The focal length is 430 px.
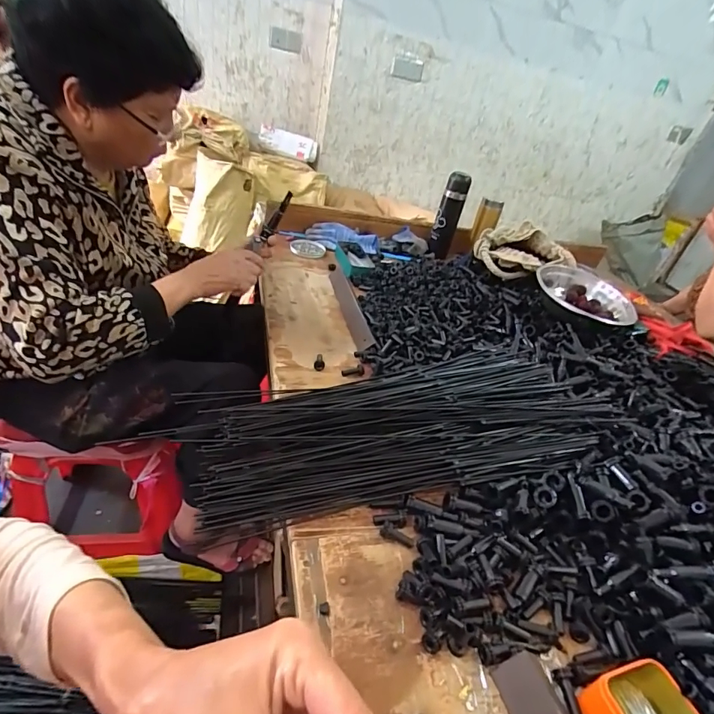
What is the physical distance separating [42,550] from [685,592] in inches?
23.73

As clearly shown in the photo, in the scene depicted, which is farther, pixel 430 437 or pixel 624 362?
pixel 624 362

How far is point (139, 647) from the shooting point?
218 mm

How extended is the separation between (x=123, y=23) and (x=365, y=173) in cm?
205.2

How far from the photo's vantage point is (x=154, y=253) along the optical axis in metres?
0.81

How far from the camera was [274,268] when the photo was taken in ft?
3.17

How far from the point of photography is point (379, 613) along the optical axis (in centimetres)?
41.6

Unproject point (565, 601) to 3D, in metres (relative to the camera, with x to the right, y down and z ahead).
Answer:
(0.219, 0.257, 0.449)

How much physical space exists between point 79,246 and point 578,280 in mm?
982

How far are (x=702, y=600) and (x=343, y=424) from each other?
424 mm

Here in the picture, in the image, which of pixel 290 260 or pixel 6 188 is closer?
pixel 6 188

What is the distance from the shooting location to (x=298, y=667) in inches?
7.37

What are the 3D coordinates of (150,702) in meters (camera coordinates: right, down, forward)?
(-0.093, 0.155, 0.191)

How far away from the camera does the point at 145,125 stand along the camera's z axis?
615 millimetres

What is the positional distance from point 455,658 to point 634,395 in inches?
21.47

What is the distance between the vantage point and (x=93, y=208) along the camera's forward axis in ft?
2.14

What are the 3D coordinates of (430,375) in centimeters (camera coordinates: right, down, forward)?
(11.7, 2.9, 67.3)

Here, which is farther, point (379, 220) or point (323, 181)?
point (323, 181)

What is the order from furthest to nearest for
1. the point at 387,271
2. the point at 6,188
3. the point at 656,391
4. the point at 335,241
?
the point at 335,241
the point at 387,271
the point at 656,391
the point at 6,188

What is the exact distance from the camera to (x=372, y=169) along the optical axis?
2447mm

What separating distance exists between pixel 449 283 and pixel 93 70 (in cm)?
72.0

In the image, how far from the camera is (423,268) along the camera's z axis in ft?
3.22

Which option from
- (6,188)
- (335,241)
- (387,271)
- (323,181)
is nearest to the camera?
(6,188)
